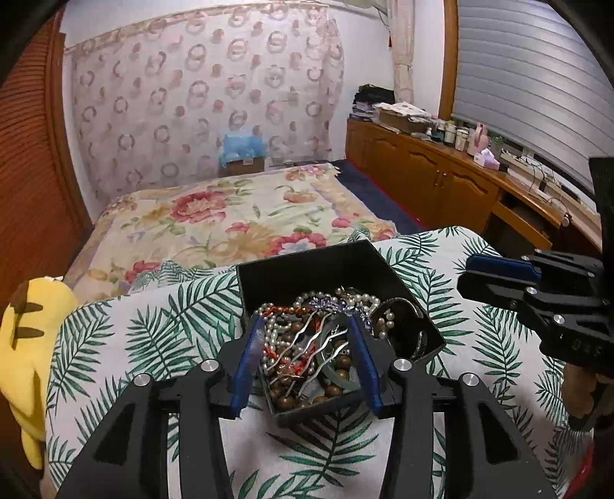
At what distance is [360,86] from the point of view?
1.700 m

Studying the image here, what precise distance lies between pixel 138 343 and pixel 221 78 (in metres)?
1.928

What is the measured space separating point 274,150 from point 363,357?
205.3cm

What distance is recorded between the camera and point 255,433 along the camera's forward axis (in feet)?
0.458

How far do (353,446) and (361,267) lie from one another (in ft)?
0.541

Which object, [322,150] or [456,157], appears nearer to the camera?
[456,157]

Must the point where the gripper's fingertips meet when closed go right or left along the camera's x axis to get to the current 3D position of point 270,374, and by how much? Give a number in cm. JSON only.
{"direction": "left", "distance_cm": 2.7}

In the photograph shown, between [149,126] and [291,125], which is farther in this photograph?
[291,125]

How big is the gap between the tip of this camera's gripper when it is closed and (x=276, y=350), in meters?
0.068

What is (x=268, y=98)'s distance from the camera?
5.137 feet

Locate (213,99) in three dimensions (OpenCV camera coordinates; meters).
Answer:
(-0.719, -1.251, 1.410)

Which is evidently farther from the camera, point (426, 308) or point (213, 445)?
point (426, 308)

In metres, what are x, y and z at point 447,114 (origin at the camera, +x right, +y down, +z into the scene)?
(1.112, -1.158, 1.358)

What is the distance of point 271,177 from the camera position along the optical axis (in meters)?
1.205

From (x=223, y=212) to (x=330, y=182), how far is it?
1.873 ft

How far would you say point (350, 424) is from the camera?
14.8cm

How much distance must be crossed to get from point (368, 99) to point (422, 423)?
2204 millimetres

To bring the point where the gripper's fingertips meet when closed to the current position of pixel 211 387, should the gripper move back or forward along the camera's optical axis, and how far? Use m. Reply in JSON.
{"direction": "back", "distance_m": 0.063}

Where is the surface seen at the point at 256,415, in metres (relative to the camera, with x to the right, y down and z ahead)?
(-0.038, 0.118, 0.151)

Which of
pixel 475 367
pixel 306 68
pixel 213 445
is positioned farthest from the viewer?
pixel 306 68

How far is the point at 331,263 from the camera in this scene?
0.223m

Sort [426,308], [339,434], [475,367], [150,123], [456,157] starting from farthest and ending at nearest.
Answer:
[150,123]
[456,157]
[426,308]
[475,367]
[339,434]

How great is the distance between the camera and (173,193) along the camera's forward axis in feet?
3.464

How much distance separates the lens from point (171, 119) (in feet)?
4.432

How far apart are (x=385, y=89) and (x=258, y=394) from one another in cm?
227.5

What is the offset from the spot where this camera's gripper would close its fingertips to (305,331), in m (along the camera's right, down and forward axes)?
(-0.001, 0.025, 0.066)

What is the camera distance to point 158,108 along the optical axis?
124.2cm
